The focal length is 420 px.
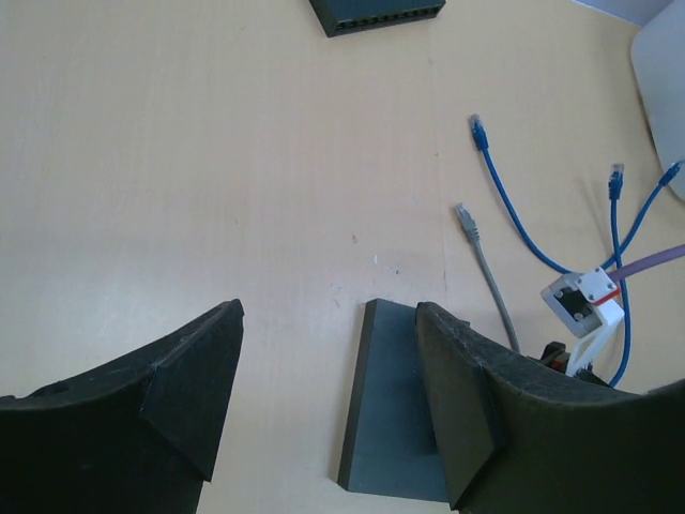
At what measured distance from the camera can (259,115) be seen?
0.402 m

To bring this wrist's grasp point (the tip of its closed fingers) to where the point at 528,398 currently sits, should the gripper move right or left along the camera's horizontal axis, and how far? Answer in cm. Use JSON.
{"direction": "right", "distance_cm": 3.3}

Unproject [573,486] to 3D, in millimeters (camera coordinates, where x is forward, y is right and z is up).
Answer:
(54, 30, -29)

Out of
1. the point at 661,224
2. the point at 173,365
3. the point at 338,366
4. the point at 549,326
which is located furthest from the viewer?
the point at 661,224

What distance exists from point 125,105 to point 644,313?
2.035 feet

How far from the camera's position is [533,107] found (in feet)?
1.765

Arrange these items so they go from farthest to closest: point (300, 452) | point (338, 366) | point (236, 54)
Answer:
point (236, 54), point (338, 366), point (300, 452)

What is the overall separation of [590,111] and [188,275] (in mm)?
567

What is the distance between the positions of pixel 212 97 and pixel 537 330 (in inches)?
16.15

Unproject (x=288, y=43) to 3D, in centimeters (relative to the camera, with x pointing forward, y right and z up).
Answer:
(43.4, -5.9, 22.9)

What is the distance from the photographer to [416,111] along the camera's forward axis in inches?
18.49

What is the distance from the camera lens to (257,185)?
1.262 feet

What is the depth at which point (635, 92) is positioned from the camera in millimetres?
623

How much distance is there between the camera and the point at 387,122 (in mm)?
452

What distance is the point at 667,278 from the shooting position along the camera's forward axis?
54.8 cm

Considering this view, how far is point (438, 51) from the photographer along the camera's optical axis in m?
0.504

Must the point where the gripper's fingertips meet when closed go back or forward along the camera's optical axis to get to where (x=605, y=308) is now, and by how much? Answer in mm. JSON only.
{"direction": "forward", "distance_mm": 122}

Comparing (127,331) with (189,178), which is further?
(189,178)

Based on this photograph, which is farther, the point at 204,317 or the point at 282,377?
the point at 282,377

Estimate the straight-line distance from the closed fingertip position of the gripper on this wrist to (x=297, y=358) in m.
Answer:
0.224

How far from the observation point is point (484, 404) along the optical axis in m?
0.078

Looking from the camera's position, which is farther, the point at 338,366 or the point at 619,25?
the point at 619,25

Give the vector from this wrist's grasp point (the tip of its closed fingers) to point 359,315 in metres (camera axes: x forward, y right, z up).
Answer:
(0.239, 0.018, -0.032)

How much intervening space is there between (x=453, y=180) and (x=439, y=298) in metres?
0.136

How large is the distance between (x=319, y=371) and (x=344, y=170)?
0.195 metres

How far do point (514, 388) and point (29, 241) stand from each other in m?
0.362

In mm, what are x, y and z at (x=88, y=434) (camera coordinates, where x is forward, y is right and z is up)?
(62, -38, -26)
